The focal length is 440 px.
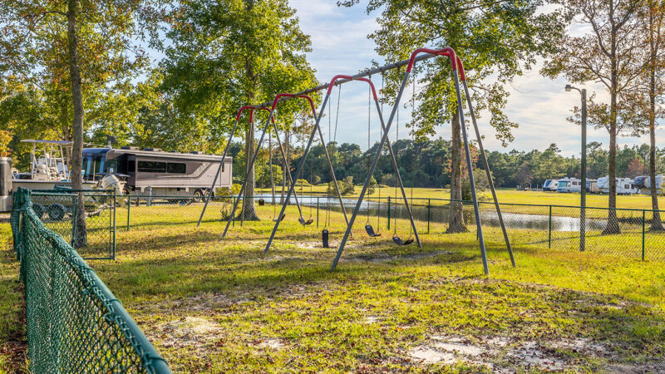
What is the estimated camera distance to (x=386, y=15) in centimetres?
1566

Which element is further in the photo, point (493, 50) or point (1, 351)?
point (493, 50)

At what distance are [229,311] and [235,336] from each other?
1036 millimetres

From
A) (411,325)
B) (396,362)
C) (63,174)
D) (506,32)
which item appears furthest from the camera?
(63,174)

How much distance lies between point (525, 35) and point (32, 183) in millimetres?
17916

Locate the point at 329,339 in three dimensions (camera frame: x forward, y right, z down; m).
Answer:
(4.98, -0.03, 1.73)

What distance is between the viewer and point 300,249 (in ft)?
38.1

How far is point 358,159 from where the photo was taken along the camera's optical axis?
35562mm

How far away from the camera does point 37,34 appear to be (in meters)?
10.9

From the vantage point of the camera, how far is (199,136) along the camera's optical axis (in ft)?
101

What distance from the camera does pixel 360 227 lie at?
1791 cm

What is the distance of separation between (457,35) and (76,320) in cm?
1382

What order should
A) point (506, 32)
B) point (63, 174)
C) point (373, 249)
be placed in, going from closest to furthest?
point (373, 249)
point (506, 32)
point (63, 174)

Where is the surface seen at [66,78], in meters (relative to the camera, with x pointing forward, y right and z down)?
(10.83, -6.53, -2.67)

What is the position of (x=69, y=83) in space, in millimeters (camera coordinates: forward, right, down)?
(11297, -6749, -2655)

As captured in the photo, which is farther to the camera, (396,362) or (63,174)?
(63,174)

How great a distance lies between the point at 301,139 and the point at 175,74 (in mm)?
17895

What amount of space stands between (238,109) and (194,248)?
675cm

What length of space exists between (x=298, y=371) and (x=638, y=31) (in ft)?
63.7

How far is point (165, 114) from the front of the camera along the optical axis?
119 ft

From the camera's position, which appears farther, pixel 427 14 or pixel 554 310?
pixel 427 14

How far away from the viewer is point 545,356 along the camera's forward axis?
458 cm

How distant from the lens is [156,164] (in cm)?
2441
